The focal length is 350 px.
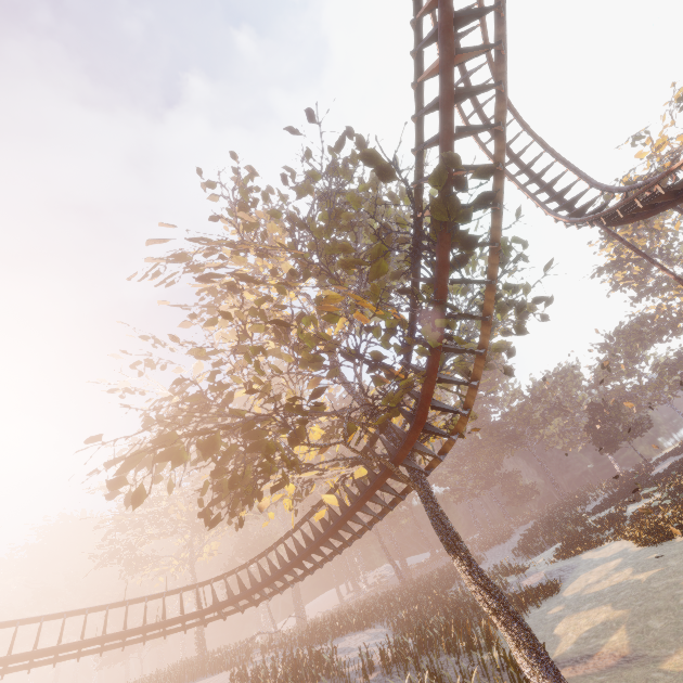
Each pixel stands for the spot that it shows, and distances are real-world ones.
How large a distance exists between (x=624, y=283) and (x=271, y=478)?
239 feet

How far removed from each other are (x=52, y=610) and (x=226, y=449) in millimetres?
73785

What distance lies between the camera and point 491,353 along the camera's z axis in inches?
528

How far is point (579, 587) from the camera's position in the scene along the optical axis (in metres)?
17.5

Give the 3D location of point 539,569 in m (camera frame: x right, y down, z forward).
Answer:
(14.37, 16.60, 25.04)

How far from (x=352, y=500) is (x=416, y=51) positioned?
14878mm

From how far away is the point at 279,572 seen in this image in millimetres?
17333

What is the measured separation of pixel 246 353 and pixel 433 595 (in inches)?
1332

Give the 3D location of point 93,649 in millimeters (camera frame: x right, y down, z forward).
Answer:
(-12780, 15921, 17814)

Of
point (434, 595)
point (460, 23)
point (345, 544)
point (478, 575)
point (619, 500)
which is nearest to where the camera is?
point (460, 23)

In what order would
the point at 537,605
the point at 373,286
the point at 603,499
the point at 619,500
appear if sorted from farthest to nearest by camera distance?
the point at 603,499
the point at 619,500
the point at 537,605
the point at 373,286

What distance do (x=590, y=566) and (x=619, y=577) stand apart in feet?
14.3

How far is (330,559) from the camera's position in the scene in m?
16.3

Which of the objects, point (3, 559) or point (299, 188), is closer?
point (299, 188)

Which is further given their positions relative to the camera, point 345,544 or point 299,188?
point 345,544

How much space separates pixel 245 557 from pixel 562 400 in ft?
192

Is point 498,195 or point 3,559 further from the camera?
point 3,559

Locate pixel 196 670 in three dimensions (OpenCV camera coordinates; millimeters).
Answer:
(-11931, 27129, 28419)

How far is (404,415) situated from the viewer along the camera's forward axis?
1081cm

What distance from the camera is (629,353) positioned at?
5517 centimetres

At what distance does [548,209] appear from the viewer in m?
16.9

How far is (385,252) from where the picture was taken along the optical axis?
878 cm

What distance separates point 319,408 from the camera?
31.7ft
